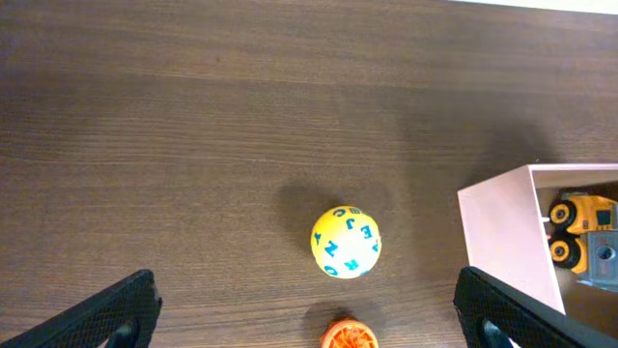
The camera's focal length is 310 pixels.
You're looking through the wrist camera. How would you move to aim straight at the orange round toy? Use inches.
1.4 inches right, 7.4 inches down
Left or right: where is the ball relative to the jaws?
Right
How much does the wrist need to advance for the fingertips to be even with the ball? Use inches.
About 5.7 inches
Would moving the gripper 3 inches in its pointing direction leave it still before the orange round toy? Reply YES or NO.
YES
